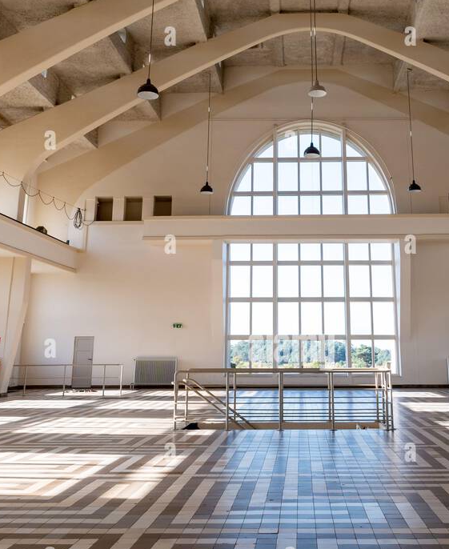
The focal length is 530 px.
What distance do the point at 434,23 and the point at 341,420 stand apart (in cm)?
983

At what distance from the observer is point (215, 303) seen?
16.5 metres

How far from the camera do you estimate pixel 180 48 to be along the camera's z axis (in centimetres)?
1519

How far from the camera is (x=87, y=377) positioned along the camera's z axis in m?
16.8

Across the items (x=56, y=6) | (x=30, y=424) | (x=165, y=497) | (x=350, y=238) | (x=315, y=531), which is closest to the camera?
(x=315, y=531)

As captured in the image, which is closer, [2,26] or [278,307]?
[2,26]

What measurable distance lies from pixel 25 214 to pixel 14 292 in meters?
3.03

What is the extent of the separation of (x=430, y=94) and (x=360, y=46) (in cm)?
254

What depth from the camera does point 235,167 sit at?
17.6m

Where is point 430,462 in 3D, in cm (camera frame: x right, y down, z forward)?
(223, 202, 530)

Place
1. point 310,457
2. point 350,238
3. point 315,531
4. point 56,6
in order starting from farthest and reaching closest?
point 350,238, point 56,6, point 310,457, point 315,531

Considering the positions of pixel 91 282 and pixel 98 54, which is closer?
pixel 98 54

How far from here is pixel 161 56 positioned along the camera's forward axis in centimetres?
1530

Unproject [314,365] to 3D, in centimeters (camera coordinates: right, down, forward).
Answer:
(285, 286, 1630)

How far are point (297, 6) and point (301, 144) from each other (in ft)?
13.2

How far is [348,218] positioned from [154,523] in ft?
41.4

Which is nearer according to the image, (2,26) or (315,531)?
(315,531)

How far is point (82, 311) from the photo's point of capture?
17.2 meters

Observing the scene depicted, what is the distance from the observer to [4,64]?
1151 cm

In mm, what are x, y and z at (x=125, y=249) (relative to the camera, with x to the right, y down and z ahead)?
(-2968, -618, 17470)

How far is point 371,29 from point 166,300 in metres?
9.15

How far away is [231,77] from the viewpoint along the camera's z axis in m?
18.2

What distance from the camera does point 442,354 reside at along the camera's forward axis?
15191 millimetres
